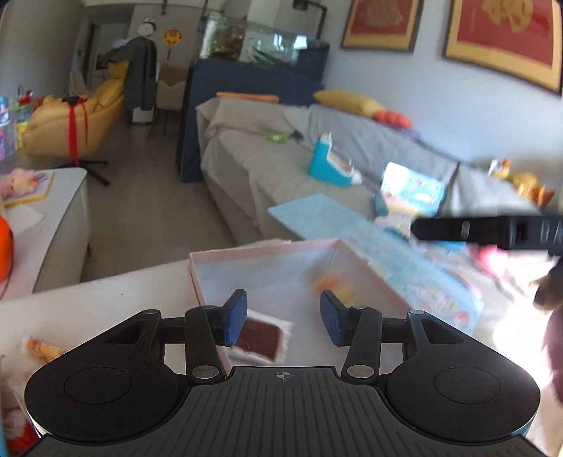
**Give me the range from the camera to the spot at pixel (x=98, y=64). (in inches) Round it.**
146 in.

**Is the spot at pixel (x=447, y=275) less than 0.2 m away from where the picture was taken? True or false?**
False.

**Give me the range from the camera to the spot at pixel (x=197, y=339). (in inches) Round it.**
3 in.

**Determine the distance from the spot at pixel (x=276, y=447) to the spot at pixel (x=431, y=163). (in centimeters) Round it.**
113 cm.

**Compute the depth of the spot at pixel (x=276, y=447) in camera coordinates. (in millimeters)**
37 mm.

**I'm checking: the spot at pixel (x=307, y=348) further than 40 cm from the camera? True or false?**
False.

